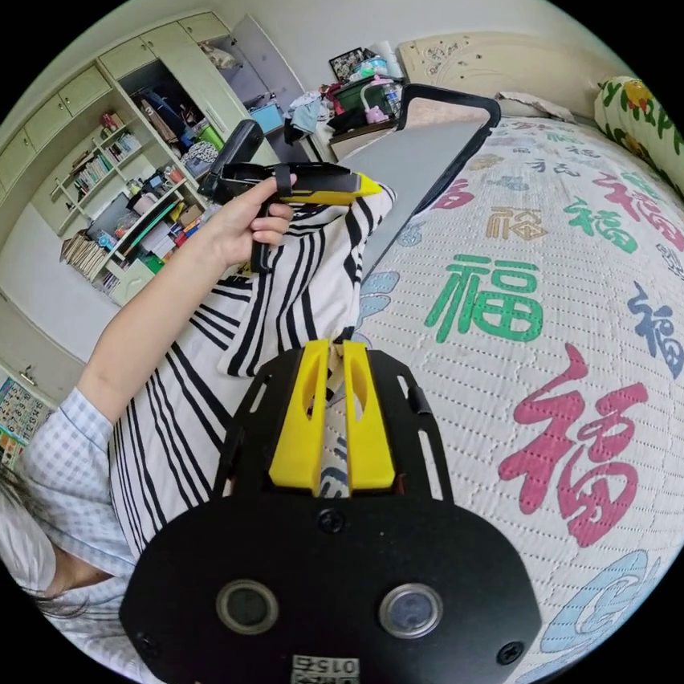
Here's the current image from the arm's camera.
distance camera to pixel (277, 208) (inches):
10
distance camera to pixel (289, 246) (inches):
14
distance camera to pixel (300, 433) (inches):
3
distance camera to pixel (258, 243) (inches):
11
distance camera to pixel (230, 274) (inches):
17
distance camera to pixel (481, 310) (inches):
7
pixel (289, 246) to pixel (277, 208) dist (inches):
4
